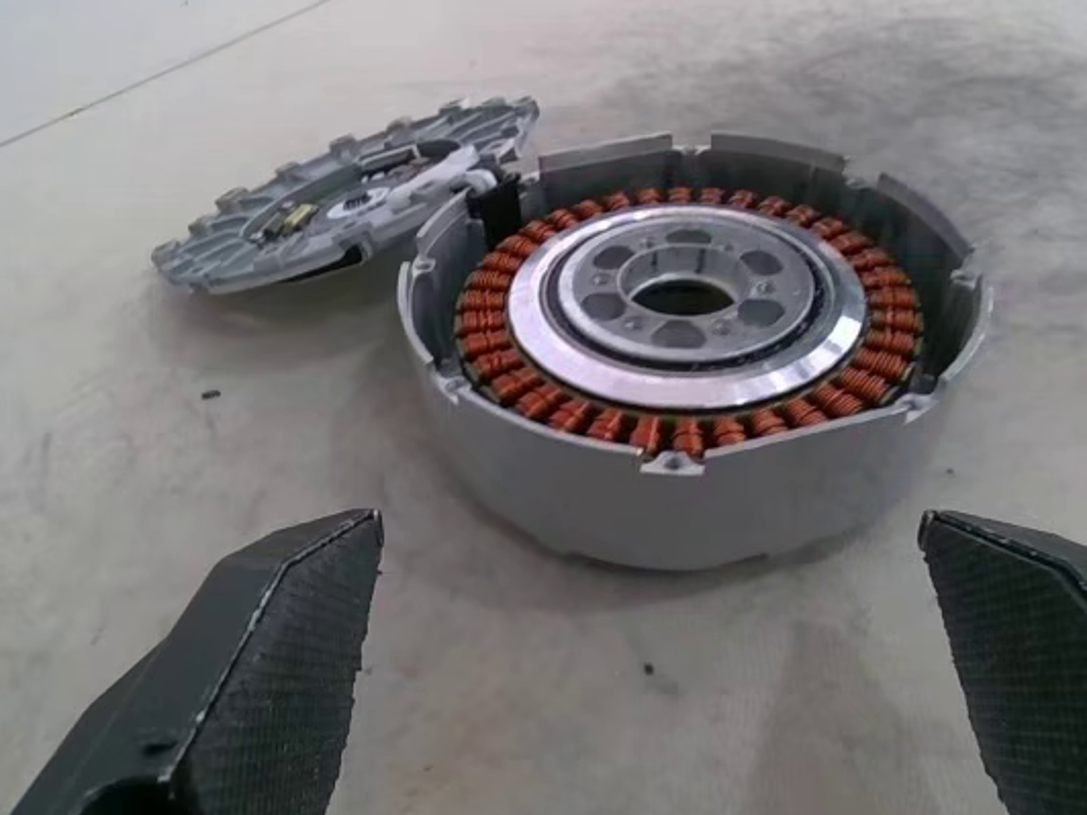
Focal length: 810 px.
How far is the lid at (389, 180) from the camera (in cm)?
17.9
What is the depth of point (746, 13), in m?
0.278
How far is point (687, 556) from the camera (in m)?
0.113
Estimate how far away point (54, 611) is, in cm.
11.7
